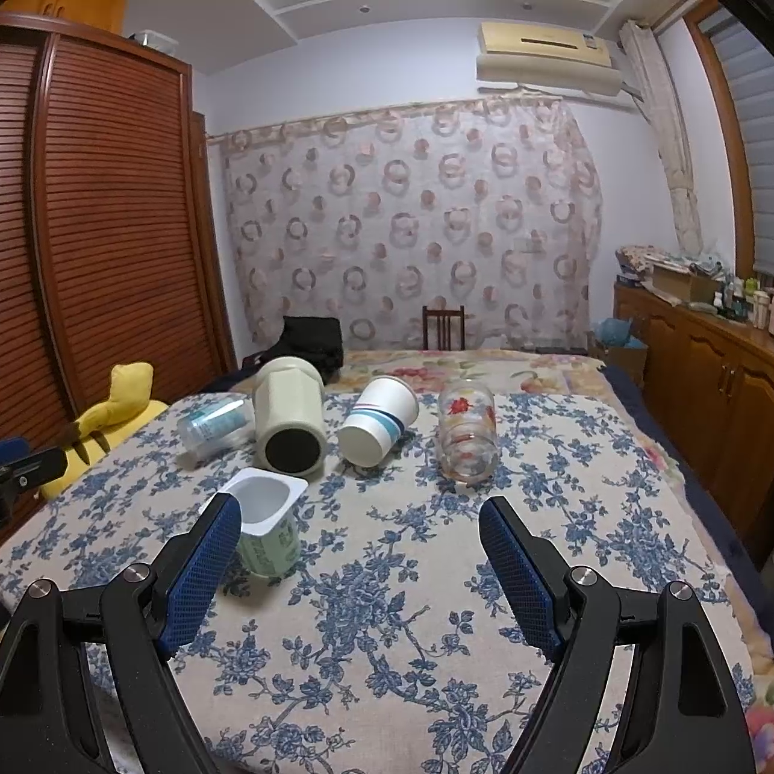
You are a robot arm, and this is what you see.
Q: If the yellow plush toy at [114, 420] should be pushed away from the white paper cup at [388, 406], do the fingers go on its left or right side in the camera image?
A: right
Q: A tray lid slides in from the camera's right side. Which is hidden first: the white paper cup or the yellow plush toy?
A: the white paper cup
Q: A rope from the camera is just long enough to reach the white paper cup. Would it reach the yellow plush toy too?
A: no
